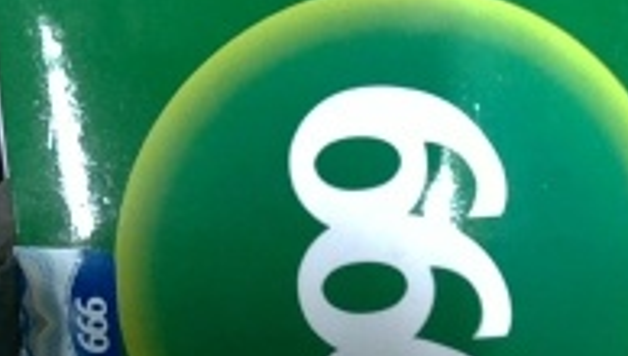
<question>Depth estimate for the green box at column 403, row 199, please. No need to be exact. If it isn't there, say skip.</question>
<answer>Around 68 mm.</answer>
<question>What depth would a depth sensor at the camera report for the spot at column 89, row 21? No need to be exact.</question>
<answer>I'd estimate 68 mm.</answer>
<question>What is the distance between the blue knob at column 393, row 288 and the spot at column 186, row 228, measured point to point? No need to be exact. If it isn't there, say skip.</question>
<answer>skip</answer>
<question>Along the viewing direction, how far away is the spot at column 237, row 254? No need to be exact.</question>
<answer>Close to 69 mm.</answer>
